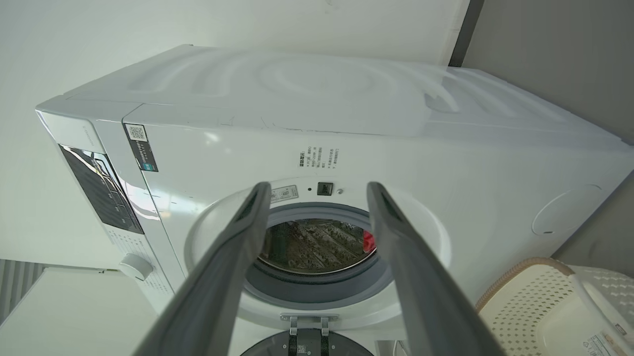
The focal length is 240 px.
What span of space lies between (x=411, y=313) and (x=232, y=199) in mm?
325

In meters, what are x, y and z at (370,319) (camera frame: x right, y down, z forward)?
(0.136, 0.353, 0.588)

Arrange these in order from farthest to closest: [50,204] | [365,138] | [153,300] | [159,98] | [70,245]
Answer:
[70,245]
[50,204]
[153,300]
[159,98]
[365,138]

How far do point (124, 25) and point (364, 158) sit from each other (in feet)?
2.851

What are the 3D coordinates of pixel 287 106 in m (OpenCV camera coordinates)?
(-0.039, -0.095, 0.339)

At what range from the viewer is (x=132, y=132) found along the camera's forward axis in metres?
0.278

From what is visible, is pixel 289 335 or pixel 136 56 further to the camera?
pixel 136 56

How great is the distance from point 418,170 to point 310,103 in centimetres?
17.6

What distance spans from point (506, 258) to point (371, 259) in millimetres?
266

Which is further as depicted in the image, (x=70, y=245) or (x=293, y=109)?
(x=70, y=245)

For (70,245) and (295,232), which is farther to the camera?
(70,245)

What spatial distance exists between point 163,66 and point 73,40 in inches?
23.52

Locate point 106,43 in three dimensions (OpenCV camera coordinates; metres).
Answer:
(-0.655, -0.413, 0.736)

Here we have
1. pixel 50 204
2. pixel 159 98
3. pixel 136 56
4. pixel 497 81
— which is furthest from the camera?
pixel 50 204

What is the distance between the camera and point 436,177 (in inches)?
12.74

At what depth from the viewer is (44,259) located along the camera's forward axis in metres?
1.353

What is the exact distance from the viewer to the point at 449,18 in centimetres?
72.6

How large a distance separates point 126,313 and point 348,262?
1380 millimetres

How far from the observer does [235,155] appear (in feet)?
0.974

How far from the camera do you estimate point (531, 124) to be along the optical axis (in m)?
0.364

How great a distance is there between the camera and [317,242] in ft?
2.789

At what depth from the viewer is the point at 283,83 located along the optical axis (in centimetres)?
42.9

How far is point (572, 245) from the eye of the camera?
427 millimetres
